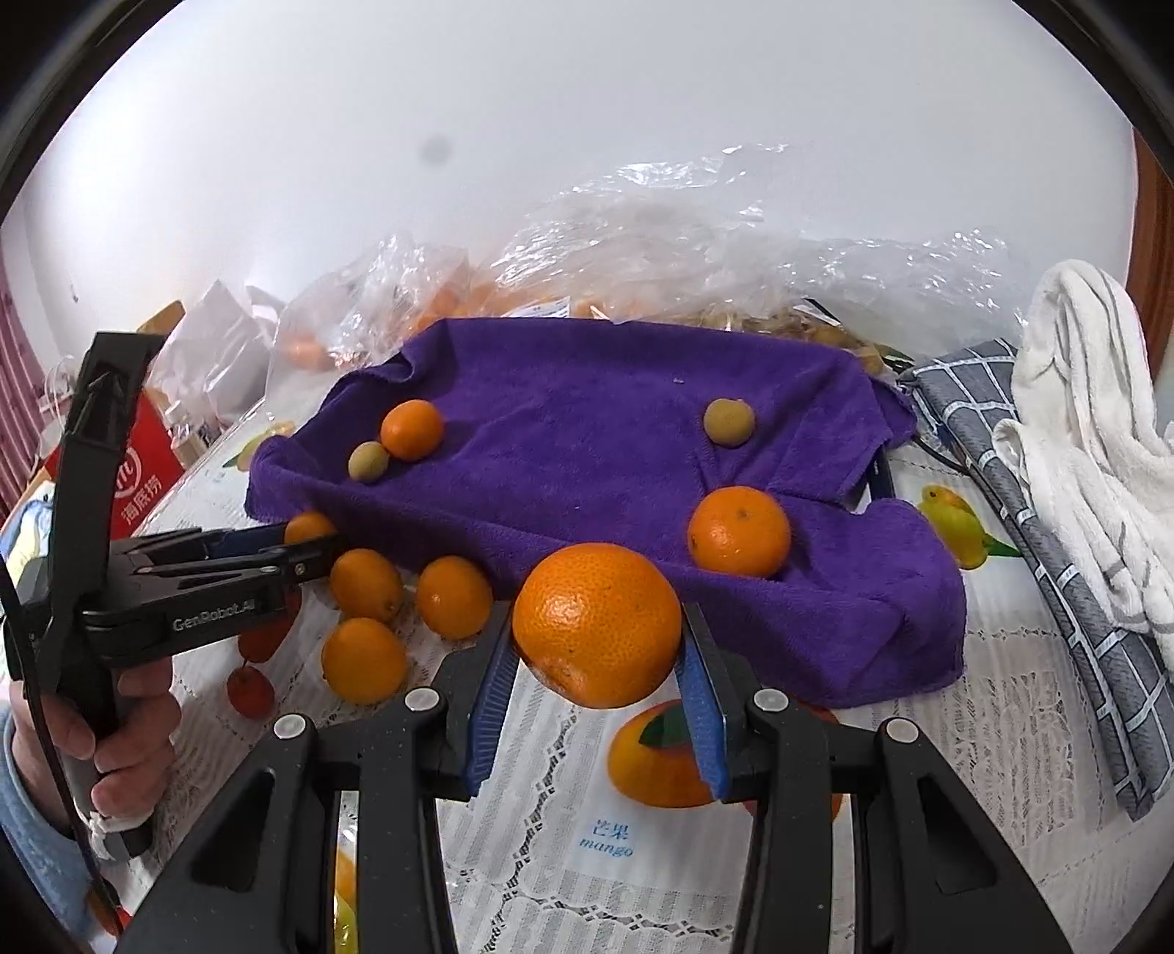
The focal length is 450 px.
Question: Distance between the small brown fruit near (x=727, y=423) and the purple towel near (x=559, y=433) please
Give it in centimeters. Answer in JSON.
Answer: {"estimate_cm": 9.7}

